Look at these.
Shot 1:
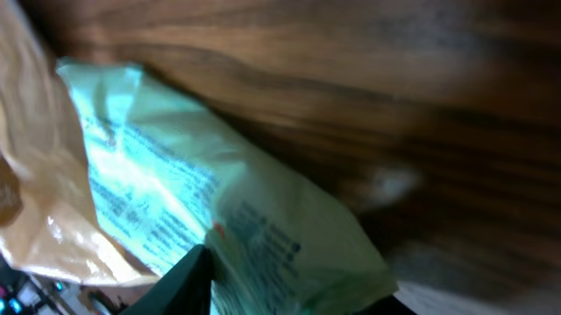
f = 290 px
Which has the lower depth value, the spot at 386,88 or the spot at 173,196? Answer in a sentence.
The spot at 386,88 is closest.
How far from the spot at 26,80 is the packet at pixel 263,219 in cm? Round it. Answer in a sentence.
My estimate is 12 centimetres.
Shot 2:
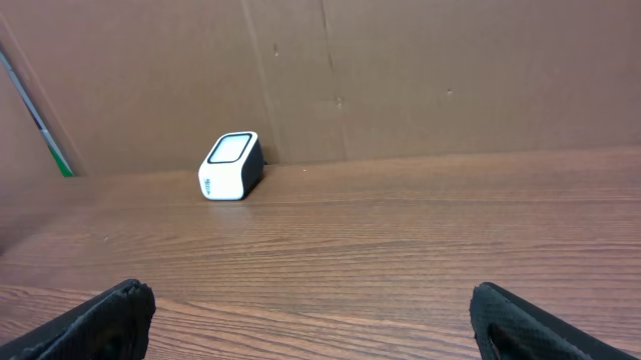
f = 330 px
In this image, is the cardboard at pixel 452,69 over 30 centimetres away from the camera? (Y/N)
Y
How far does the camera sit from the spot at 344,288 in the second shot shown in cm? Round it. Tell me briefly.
Estimated at 35 centimetres.
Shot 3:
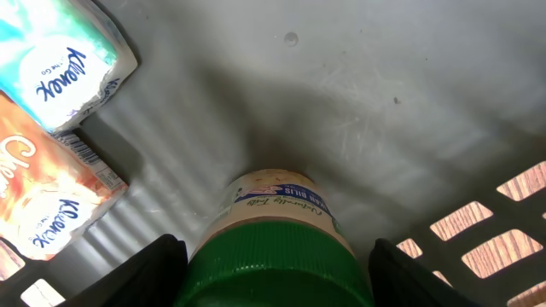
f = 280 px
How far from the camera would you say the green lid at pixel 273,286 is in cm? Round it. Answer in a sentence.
Its depth is about 7 centimetres.
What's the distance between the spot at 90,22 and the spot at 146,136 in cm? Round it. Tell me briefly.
Just about 6 centimetres.
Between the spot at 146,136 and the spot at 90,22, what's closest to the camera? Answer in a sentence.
The spot at 90,22 is the nearer one.
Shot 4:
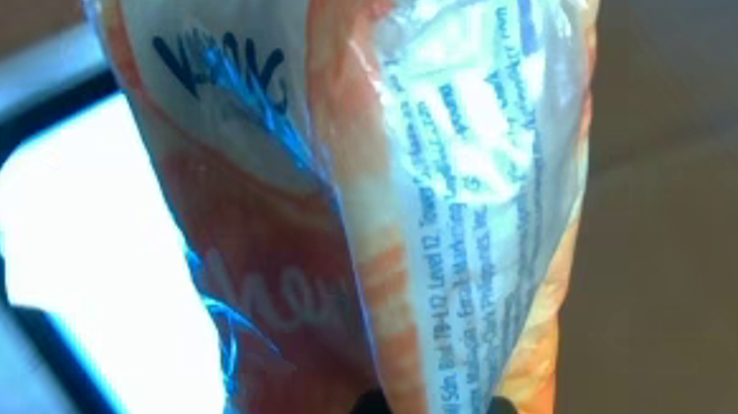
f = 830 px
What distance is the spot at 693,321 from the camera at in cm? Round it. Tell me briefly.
Roughly 23 centimetres from the viewpoint.
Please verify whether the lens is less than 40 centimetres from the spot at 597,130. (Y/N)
Y
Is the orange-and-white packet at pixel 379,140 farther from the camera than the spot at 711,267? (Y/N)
N
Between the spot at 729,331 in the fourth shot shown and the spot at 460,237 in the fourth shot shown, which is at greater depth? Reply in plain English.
The spot at 729,331 in the fourth shot shown, I'd say.
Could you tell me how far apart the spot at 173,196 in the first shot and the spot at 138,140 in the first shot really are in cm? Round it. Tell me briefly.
Roughly 2 centimetres in a straight line.
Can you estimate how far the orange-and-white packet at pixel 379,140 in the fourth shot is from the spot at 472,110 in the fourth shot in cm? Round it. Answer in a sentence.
They're about 1 centimetre apart.
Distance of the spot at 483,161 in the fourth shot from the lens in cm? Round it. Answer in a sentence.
It's 7 centimetres away.
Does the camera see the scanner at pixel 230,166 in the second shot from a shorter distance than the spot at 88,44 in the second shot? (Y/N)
Y
